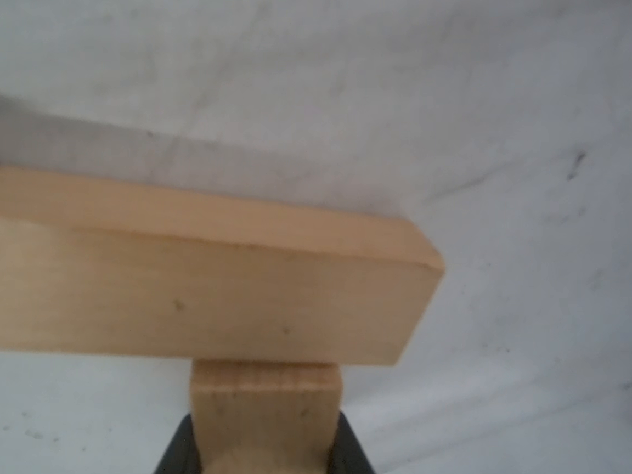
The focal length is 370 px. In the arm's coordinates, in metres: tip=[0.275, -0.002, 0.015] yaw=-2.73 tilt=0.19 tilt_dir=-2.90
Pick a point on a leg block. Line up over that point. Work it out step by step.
Leg block: at (265, 463)
Going straight down, the gripper lands at: (267, 434)
Gap right in the picture ≈ -0.003 m
Gap up in the picture ≈ 0.010 m (measured parallel to the ground, though from here the point appears below the landing spot)
Picture right, in the arm's axes = (cos(yaw), sin(yaw)) = (cos(-2.73), sin(-2.73)) = (-0.916, -0.400)
Picture up, in the arm's axes = (-sin(yaw), cos(yaw)) = (0.400, -0.916)
Move = gap right × picture right + gap up × picture up = -0.003 × (-0.916, -0.400) + 0.010 × (0.400, -0.916) = (0.007, -0.008) m
New position = tip + move = (0.275, -0.002) + (0.007, -0.008) = (0.282, -0.010) m
Length of the move = √(0.007² + (-0.008)²) = 0.011 m
Lined up already (within 0.02 m)? 0.011 < 0.02, so yes
